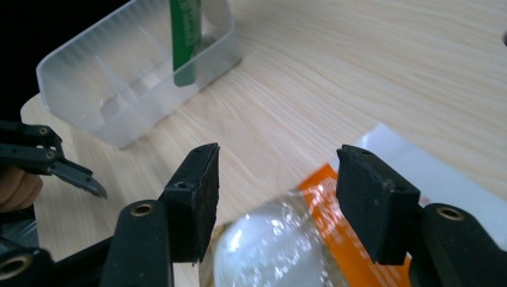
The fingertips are 127 mm off the table.
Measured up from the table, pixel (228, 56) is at 23 mm.
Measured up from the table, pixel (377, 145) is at 20 mm.
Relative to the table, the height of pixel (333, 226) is 29 mm.
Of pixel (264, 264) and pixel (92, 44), pixel (264, 264) is lower.
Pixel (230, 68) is 0 mm above the table.
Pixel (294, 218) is 32 mm above the table.
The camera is 221 mm above the table.
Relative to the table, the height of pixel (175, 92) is 28 mm.
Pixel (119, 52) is 50 mm above the table.
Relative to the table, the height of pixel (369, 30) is 0 mm.
